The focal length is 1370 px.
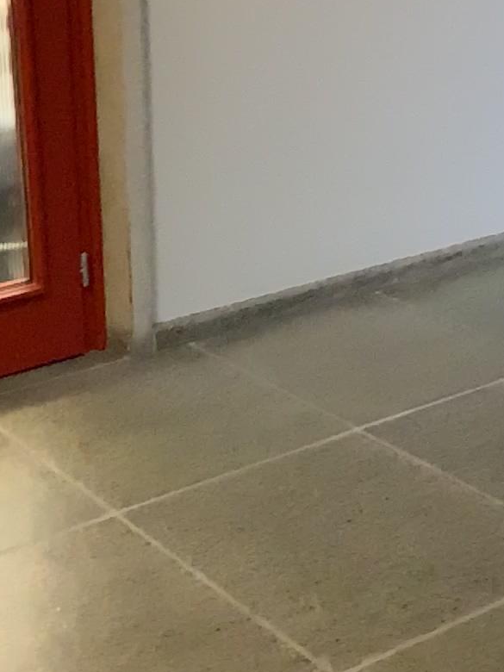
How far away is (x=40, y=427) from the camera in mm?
3205

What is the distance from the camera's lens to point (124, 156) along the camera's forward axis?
11.3ft

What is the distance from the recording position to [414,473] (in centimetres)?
303

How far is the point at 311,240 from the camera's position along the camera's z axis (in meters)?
3.96

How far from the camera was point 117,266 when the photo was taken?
3.55 m

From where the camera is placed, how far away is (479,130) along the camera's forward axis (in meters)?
4.26

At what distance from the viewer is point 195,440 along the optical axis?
124 inches

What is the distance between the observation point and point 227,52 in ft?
11.7
